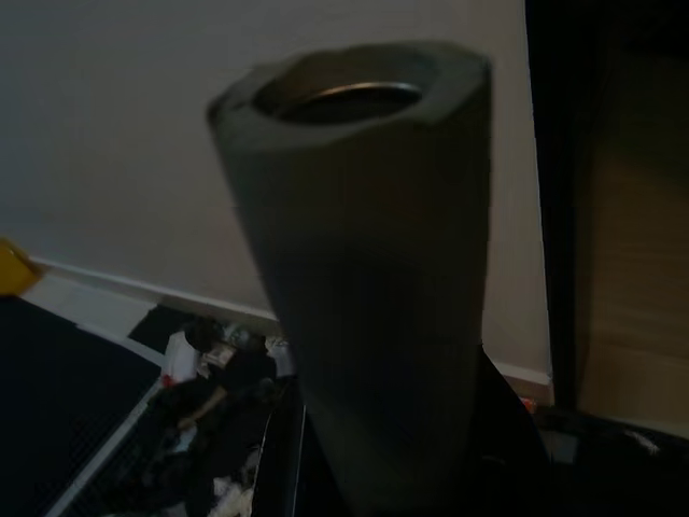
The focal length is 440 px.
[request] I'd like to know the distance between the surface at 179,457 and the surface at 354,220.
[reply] Estimated: 25.3 inches.
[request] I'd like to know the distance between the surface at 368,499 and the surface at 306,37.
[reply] Estimated: 12.2 inches.
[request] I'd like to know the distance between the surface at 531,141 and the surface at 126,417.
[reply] Estimated: 27.8 inches.
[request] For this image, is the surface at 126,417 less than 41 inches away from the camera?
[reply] Yes
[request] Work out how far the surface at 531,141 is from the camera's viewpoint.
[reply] 11.5 inches or so.
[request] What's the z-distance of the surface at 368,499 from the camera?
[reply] That's 2.5 inches.
